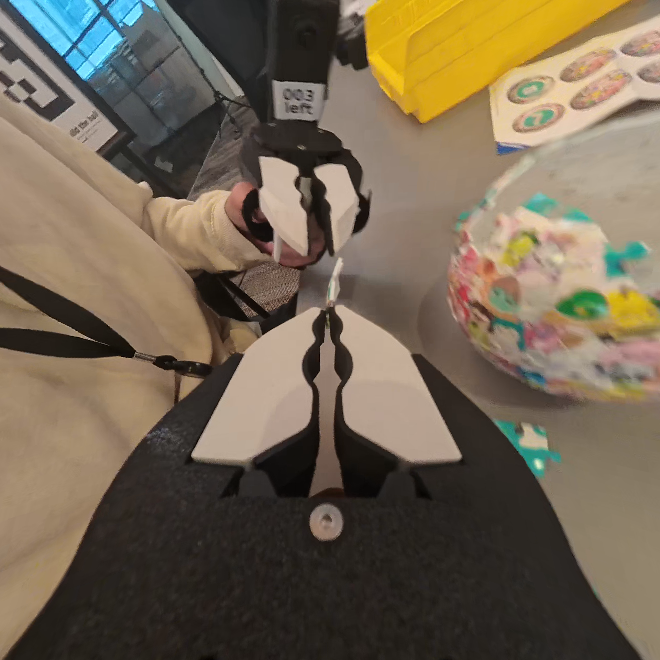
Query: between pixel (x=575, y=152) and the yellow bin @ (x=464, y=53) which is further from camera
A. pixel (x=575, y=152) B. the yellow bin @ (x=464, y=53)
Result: B
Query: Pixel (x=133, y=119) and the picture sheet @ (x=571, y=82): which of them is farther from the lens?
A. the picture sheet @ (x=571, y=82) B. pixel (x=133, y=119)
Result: B
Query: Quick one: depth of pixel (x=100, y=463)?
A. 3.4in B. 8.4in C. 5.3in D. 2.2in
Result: B
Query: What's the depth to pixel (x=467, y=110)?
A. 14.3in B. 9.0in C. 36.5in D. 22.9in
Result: A
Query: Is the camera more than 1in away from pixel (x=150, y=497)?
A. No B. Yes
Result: B
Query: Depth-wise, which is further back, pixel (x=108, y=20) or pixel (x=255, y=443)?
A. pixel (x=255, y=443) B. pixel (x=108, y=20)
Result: B
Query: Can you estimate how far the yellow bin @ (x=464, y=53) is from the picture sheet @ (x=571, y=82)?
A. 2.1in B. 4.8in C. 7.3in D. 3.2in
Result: B
